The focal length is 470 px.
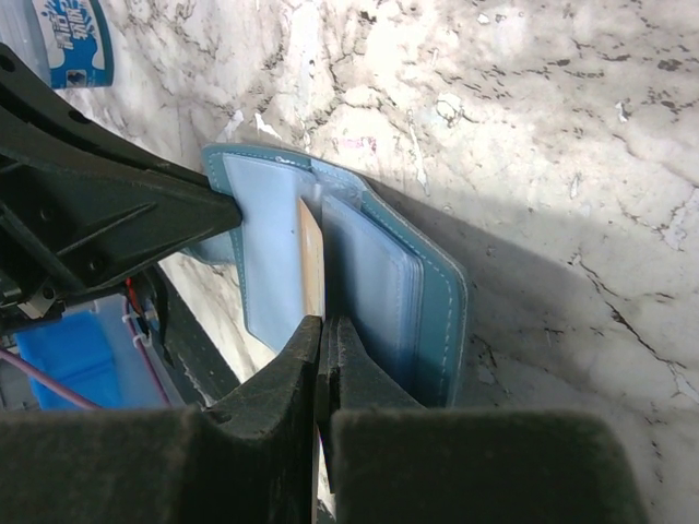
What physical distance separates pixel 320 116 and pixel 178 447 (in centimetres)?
14.5

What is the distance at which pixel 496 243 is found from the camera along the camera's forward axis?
0.392 feet

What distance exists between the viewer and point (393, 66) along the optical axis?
0.13 meters

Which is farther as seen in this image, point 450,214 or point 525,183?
point 450,214

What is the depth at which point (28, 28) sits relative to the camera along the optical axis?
304 millimetres

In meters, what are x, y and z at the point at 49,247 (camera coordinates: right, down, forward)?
(-0.127, -0.006, 0.199)

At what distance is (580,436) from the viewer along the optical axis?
0.03 meters

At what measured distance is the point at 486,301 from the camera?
0.13 metres

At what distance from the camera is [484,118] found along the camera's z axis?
0.370 feet

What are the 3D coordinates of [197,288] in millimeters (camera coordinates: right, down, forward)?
(-105, 18, 325)

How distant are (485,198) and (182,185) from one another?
5.35 inches

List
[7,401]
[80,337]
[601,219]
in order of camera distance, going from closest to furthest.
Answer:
1. [601,219]
2. [80,337]
3. [7,401]

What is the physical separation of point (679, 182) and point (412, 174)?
6.7 centimetres

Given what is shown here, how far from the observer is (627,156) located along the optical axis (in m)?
0.09

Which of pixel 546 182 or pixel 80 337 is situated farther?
pixel 80 337

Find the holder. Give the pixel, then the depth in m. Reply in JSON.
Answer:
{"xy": [378, 288], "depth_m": 0.134}

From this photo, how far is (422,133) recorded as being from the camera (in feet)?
0.42

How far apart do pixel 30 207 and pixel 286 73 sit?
0.393 ft
